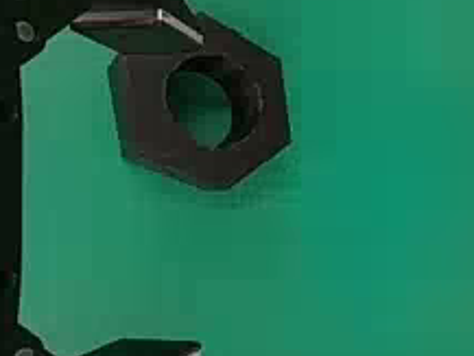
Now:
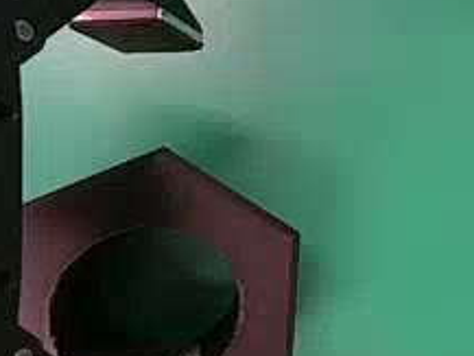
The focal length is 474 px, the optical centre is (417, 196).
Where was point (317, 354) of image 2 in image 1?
[286, 156]
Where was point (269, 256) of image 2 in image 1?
[269, 69]
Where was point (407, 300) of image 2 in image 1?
[333, 119]
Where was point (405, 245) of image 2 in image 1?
[325, 85]
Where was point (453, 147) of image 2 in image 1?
[343, 21]
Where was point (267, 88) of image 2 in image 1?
out of view
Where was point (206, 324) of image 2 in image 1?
[218, 137]
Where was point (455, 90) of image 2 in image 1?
out of view
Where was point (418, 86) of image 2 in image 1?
out of view
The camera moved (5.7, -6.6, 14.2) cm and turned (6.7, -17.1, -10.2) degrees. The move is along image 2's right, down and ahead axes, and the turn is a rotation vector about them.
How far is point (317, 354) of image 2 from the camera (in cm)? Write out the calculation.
Same point in image 1: (286, 156)
Lens distortion: small
Corrected for the turn = (286, 156) rotated by (-6.7, 17.1, 10.2) degrees = (434, 203)
Parallax in y = 203 - 354 = -151 px
Pixels from centre = 203 - 196 = 7 px
Depth = (focal length · move down - pixels from centre · move ahead) / parallax = (474 · (-6.6) - 7 · 14.2) / (-151) = (-3128.4 - 99.4) / (-151) = -3227.8 / (-151) = 21.4 cm
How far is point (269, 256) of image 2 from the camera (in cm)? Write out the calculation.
Same point in image 1: (269, 69)
Lens distortion: small
Corrected for the turn = (269, 69) rotated by (-6.7, 17.1, 10.2) degrees = (434, 120)
Parallax in x = 434 - 269 = 165 px
Pixels from centre = 434 - 417 = 17 px
Depth = (focal length · move right - pixels from centre · move ahead) / parallax = (474 · 5.7 - 17 · 14.2) / 165 = (2701.8 - 241.4) / 165 = 2460.4 / 165 = 14.9 cm
